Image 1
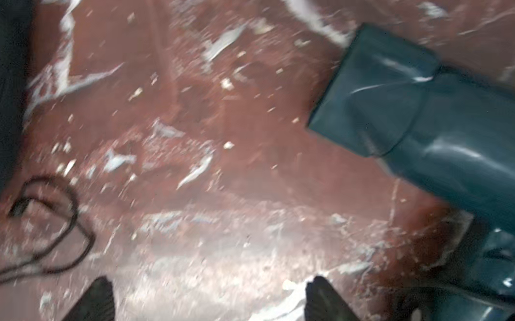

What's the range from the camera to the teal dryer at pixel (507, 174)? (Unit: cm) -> 17.3 centimeters
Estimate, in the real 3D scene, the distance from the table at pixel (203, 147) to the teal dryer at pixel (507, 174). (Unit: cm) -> 16.5 centimeters
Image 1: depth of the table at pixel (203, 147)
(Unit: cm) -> 23.4 centimeters
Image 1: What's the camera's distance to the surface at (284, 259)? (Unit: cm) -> 25.0 centimeters
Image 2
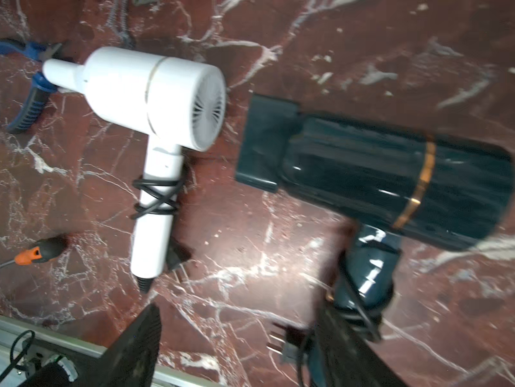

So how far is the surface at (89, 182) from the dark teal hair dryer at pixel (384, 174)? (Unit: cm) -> 32.8 centimeters
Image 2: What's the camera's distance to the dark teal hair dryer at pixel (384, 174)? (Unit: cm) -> 13.7 centimeters
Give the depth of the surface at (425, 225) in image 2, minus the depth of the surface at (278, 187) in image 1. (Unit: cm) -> -10.4 centimeters
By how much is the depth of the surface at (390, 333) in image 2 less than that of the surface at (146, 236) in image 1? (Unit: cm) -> 4.0 centimeters
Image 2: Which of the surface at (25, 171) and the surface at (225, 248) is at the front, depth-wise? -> The surface at (225, 248)
